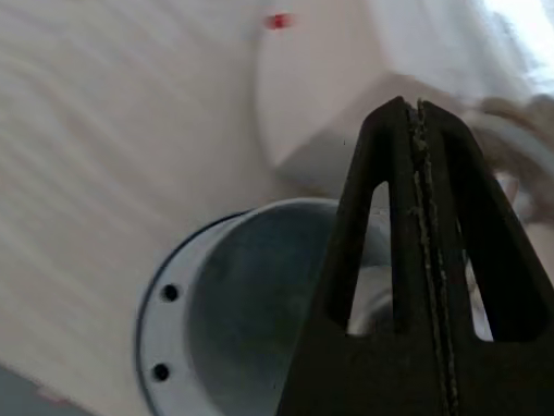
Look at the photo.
For the spot at pixel (261, 117) and the tap near (536, 155), whose distance to the camera is larger?
spot at pixel (261, 117)
What is the distance between the camera and the spot at pixel (22, 1) (meters)? Round it. Leave out the unit.
0.37
How far is the spot at pixel (51, 220) located from the tap near (536, 155) (meters)? Round it. Leave out the unit.
0.29
How far away does the spot at pixel (172, 176) sit from the point where this was shot (meters)? Round it. Leave out the unit.
0.38
Measure how far the spot at pixel (172, 176) and the spot at pixel (107, 356) are from each other. (Unit: meters) Round it. Leave out the unit.
0.09
How far does the spot at pixel (107, 356) lie from the point of view of this shot (meters)? Round it. Leave out the unit.
0.37
depth of the spot at pixel (110, 266)
(Unit: meters) Round it. Leave out the unit.
0.37
Is the spot at pixel (120, 38) less than 0.87 m out from the lens? Answer yes or no.
Yes.
